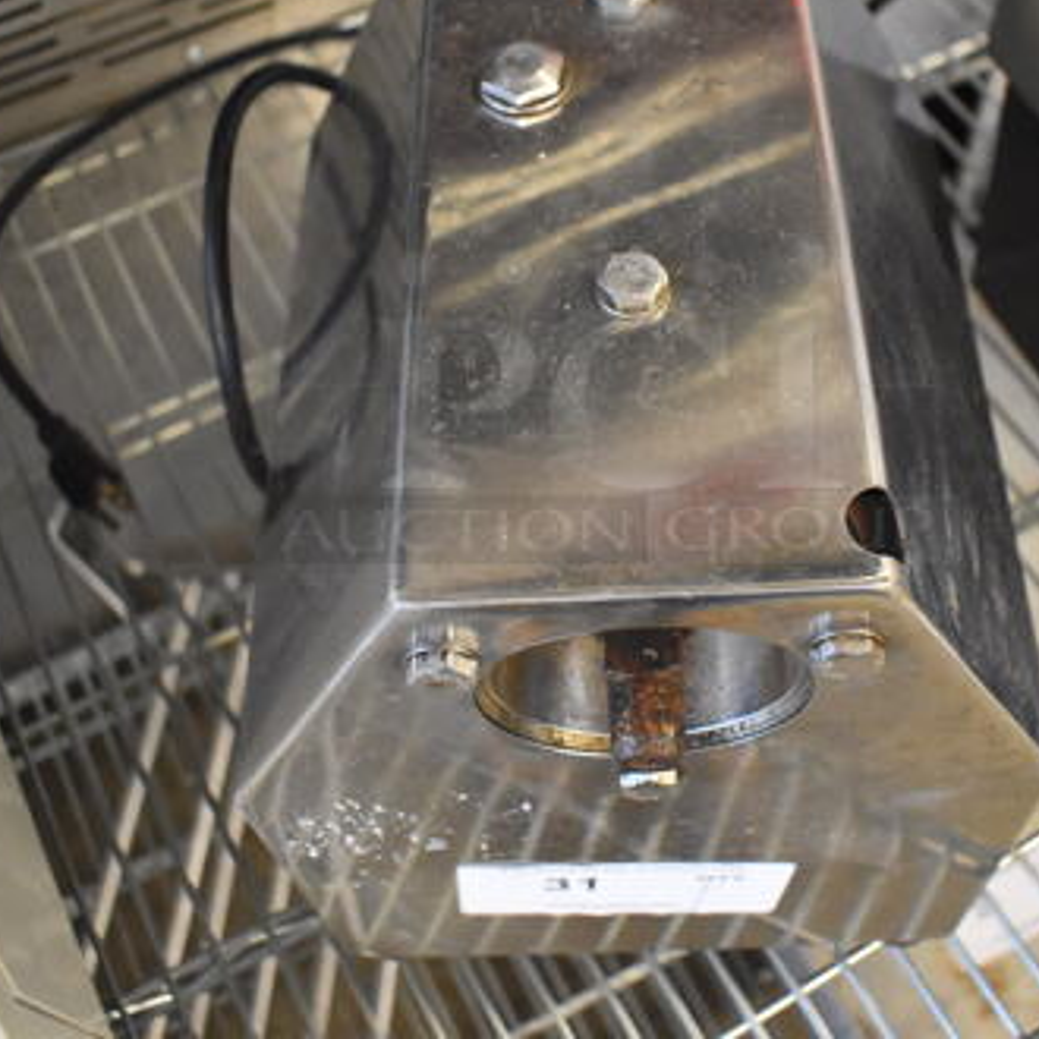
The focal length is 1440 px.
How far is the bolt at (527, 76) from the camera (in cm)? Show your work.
Opposite edges: (478, 80), (566, 80)
Actual size ≈ 2.1 cm
Size in the image = 566 - 478 = 88 px
Depth = focal length × actual size / size in the image = 1440 × 2.1 / 88 = 34.4 cm
